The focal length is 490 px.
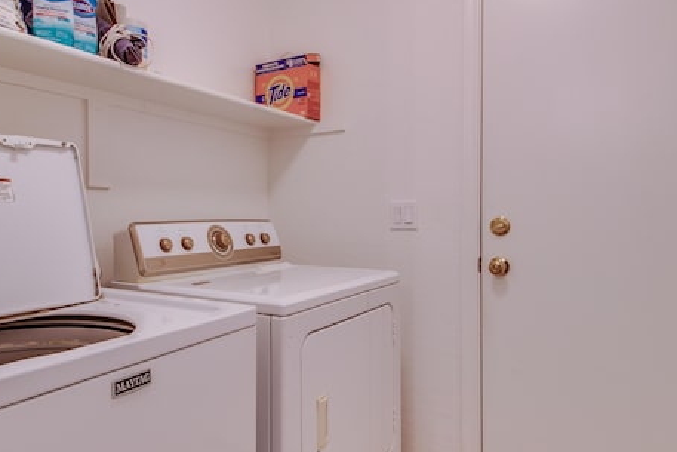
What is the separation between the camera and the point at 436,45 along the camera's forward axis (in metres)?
2.03

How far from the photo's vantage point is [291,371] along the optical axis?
1.20 metres

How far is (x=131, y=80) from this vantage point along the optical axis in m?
1.53

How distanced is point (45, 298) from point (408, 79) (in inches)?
62.4

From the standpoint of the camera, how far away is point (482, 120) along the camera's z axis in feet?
6.40

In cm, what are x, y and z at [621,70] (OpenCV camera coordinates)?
(92, -51, 174)

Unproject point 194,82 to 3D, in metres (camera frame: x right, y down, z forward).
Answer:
(-0.60, -0.59, 2.01)

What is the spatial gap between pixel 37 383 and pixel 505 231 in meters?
1.63

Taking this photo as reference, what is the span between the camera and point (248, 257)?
6.39 feet

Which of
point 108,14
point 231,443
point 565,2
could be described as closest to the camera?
point 231,443

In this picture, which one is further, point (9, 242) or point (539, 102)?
point (539, 102)

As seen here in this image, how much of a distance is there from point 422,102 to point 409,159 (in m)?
0.23

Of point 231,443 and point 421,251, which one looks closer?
point 231,443

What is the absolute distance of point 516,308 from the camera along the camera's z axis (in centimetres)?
189

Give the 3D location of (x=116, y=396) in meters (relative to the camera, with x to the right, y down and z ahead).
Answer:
(-0.36, 0.28, 0.77)

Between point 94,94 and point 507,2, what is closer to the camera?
point 94,94

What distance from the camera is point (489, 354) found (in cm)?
193

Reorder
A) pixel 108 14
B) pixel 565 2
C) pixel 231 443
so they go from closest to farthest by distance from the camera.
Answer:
pixel 231 443 < pixel 108 14 < pixel 565 2

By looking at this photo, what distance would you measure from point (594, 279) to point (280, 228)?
132 centimetres

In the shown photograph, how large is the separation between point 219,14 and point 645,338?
2039 millimetres

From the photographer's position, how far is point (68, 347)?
3.54ft

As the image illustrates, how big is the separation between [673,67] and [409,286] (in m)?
1.13

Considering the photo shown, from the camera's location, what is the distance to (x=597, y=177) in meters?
1.77
